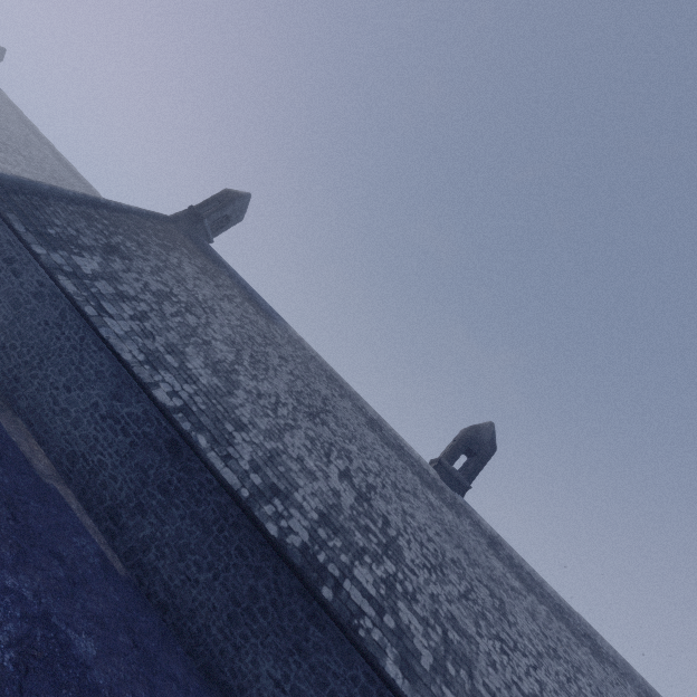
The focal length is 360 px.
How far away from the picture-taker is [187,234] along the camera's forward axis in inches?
759

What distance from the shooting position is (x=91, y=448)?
952 centimetres

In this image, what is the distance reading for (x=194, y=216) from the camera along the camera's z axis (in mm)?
19700

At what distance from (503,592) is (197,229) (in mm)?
22034

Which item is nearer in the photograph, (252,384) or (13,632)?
(13,632)

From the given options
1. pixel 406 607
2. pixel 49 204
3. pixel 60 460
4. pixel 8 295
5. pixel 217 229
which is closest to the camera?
pixel 60 460

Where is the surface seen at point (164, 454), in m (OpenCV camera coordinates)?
(-4.98, 2.86, 9.67)

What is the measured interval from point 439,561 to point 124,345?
12.5 m

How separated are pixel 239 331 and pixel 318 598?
10241 mm

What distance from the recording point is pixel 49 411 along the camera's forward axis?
977 cm

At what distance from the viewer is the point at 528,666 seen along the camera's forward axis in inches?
442

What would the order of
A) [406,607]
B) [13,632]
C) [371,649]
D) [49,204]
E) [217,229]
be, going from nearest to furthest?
1. [13,632]
2. [371,649]
3. [406,607]
4. [49,204]
5. [217,229]

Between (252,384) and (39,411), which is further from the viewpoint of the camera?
(252,384)

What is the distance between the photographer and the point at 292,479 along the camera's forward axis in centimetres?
1085

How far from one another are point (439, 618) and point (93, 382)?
1208cm

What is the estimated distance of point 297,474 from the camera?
1115 centimetres

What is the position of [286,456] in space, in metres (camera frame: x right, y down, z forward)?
(-1.99, 3.44, 11.43)

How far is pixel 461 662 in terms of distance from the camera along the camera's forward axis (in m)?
9.76

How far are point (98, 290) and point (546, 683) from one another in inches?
747

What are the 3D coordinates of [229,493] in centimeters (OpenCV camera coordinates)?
(-311, 377, 932)

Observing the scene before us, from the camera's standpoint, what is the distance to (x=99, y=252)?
528 inches

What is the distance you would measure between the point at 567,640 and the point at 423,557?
7133 millimetres

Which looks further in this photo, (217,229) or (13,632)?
(217,229)
